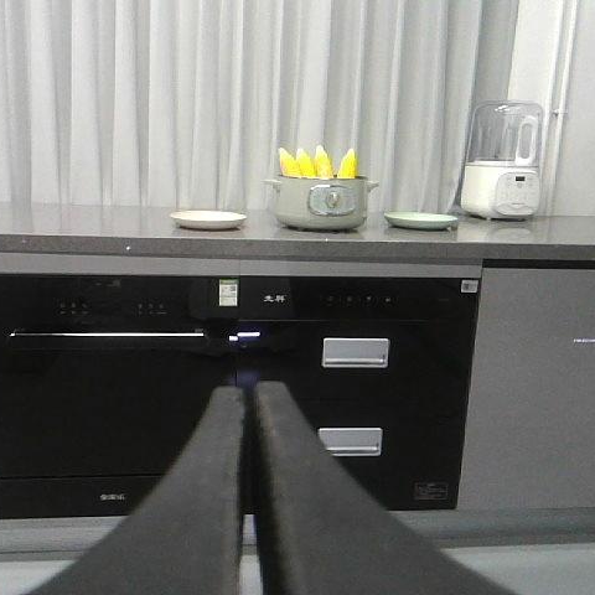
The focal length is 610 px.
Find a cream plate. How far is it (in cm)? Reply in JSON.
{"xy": [208, 220], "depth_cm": 162.1}
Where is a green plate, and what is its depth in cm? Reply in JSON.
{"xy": [420, 221], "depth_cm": 163.3}
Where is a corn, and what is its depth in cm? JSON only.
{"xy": [317, 163], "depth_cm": 168.7}
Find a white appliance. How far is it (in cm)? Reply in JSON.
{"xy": [502, 161], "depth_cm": 190.9}
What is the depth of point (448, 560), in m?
0.064
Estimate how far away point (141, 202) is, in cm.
201.3
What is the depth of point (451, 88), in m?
2.027
